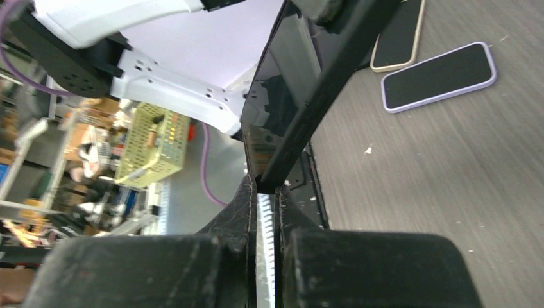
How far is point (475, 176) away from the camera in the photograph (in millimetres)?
355

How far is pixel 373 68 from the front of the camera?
511 millimetres

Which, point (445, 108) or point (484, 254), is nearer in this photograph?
point (484, 254)

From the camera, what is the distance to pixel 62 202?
291.6cm

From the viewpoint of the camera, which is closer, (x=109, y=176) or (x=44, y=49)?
(x=44, y=49)

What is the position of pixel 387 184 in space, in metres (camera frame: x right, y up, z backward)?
(0.175, -0.045, -0.423)

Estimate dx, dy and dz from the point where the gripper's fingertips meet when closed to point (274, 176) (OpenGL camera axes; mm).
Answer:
(3, 7, 20)

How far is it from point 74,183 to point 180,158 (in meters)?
2.644

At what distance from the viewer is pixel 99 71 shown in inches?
13.82

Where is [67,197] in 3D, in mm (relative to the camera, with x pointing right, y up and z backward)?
(-2134, -438, -2844)

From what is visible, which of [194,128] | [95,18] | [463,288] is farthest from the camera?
[194,128]

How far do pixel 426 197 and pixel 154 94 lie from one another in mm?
410

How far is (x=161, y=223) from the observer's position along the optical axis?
787 millimetres

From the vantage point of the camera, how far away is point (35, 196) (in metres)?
3.156

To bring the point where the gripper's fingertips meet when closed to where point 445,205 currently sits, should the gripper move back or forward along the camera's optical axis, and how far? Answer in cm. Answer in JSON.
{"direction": "forward", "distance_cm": 21.5}

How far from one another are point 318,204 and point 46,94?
1.902 ft

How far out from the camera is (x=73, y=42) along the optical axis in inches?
12.20

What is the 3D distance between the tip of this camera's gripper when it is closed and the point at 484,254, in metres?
0.318

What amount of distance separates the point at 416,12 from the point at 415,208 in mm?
355

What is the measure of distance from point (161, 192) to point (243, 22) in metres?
0.546

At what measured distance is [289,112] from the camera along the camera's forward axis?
123mm

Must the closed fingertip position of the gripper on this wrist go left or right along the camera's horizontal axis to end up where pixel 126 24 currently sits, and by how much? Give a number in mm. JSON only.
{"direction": "left", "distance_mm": 154}

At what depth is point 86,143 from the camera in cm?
267.2

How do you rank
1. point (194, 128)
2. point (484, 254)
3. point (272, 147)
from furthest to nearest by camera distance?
point (194, 128), point (484, 254), point (272, 147)

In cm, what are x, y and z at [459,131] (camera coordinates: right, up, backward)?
(26.1, 3.3, -38.7)

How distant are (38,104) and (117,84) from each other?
12.50 inches
